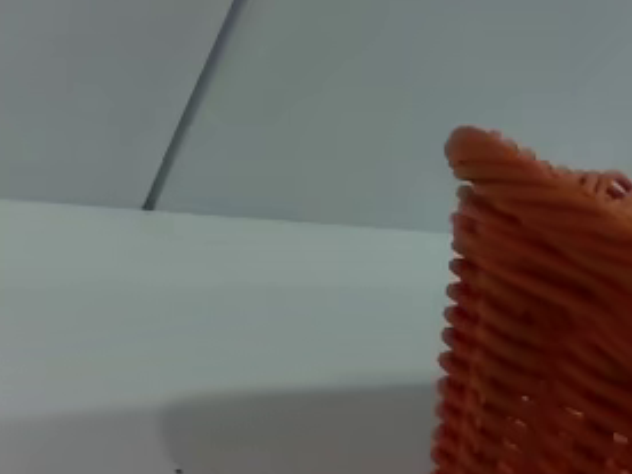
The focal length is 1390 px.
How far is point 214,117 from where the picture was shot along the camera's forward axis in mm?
449

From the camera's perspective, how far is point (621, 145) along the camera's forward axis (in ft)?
2.018

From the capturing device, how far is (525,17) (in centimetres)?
52.4

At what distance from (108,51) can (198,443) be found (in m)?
0.133

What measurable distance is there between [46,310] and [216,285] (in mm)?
76

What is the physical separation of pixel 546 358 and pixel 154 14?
19.3 cm

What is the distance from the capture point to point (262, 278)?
0.444m

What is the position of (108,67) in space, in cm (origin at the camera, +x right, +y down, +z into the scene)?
(-6.1, -5.0, 40.8)

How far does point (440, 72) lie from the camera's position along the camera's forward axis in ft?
1.675

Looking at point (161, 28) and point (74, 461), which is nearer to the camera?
point (74, 461)

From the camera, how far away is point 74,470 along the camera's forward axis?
0.957 ft

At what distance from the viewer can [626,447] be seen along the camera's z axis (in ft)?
0.821

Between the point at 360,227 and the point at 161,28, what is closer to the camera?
the point at 161,28

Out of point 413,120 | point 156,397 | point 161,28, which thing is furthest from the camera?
point 413,120

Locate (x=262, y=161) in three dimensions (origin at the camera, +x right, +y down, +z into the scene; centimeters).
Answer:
(-1.8, -2.6, 47.6)

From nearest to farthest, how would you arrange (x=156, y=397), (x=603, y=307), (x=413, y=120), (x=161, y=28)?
1. (x=603, y=307)
2. (x=156, y=397)
3. (x=161, y=28)
4. (x=413, y=120)

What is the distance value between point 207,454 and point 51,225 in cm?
11.3

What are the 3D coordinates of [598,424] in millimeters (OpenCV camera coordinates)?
(49, 32, 255)

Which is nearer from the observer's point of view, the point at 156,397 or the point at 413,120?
the point at 156,397

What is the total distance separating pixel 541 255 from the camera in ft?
0.835

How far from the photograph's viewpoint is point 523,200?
10.12 inches

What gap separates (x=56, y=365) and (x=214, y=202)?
5.97 inches

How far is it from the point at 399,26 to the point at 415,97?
1.42 inches
